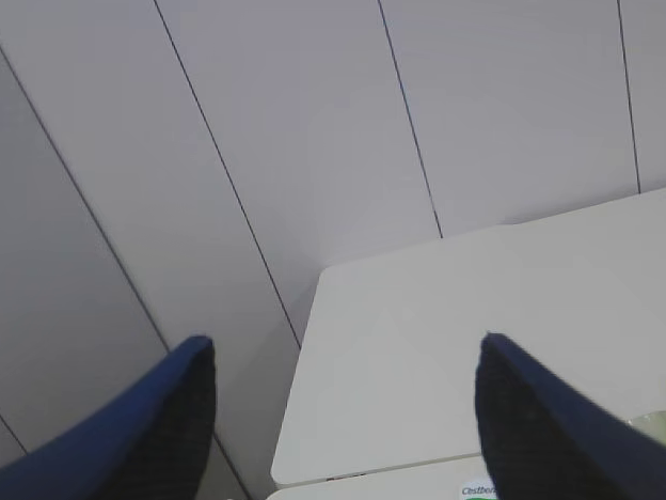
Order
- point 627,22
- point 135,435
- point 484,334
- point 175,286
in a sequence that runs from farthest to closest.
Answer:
point 175,286
point 627,22
point 484,334
point 135,435

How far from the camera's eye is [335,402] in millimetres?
766

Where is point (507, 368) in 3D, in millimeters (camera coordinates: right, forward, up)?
(32, 98, -22)

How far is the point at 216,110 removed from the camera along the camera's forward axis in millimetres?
1018

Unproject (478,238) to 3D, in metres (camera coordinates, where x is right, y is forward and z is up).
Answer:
(0.296, 1.064, 0.023)

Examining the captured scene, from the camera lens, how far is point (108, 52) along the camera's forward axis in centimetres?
98.2

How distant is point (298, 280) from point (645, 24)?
0.821 metres

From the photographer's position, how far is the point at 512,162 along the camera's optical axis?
1027 millimetres

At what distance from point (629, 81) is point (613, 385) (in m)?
0.596

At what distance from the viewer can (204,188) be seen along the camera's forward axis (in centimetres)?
109.4

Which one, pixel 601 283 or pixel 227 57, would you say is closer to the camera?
pixel 601 283

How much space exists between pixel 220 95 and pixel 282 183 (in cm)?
20.8

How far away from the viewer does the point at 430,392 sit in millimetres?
718

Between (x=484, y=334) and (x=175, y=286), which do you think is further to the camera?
(x=175, y=286)

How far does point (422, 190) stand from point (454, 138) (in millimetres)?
121

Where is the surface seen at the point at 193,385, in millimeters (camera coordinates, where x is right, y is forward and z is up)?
(-27, 105, -27)

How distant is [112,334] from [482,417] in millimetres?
1152

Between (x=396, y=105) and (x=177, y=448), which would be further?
(x=396, y=105)

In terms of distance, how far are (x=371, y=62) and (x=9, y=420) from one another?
0.883 meters

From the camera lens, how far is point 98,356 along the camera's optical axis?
109.7 centimetres

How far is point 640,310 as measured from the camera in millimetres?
728

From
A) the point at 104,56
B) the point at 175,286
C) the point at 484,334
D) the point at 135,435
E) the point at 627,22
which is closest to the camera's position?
the point at 135,435

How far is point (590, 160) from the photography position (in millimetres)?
1015
